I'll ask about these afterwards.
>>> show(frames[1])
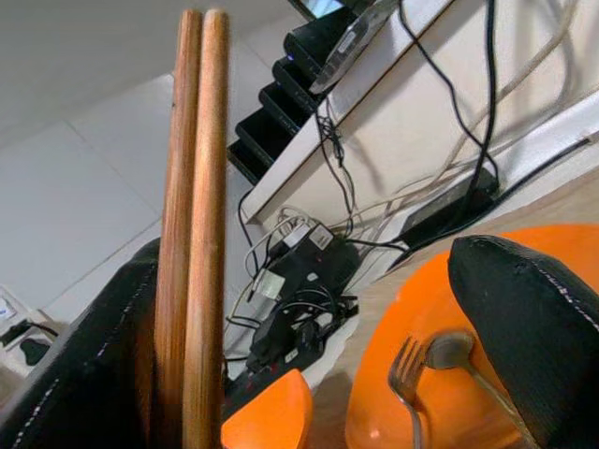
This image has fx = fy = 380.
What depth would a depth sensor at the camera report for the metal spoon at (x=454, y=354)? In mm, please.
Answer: 265 millimeters
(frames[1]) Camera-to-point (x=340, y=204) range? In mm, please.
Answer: 666 millimeters
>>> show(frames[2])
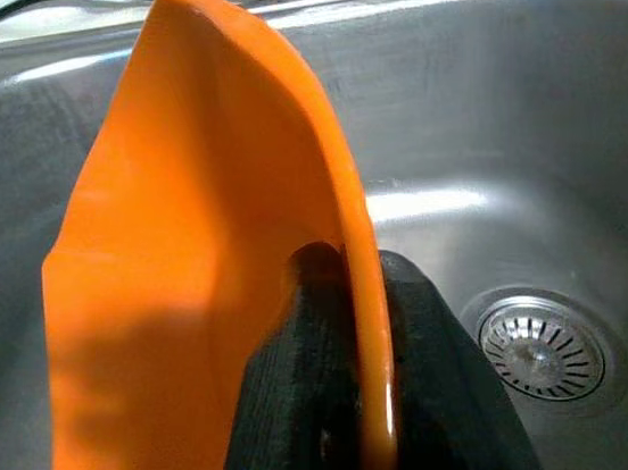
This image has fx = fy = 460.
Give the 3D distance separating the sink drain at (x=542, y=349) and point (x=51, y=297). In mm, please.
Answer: 318 millimeters
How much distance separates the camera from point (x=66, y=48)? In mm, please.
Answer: 299 millimeters
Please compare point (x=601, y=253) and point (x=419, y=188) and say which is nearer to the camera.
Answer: point (x=601, y=253)
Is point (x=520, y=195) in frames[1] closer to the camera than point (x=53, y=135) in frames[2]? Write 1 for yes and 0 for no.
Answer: 0
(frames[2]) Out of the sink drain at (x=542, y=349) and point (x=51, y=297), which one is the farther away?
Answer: the sink drain at (x=542, y=349)
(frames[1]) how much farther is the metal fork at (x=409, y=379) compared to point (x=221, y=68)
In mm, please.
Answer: 207 millimeters
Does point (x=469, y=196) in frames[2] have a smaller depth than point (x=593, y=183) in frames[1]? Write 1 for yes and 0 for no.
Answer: 0
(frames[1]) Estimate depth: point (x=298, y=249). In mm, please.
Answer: 631 millimeters
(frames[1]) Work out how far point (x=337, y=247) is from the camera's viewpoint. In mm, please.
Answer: 653 millimeters
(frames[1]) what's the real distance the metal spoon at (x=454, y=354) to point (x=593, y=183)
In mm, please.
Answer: 181 millimeters
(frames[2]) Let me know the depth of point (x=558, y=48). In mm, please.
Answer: 316 millimeters
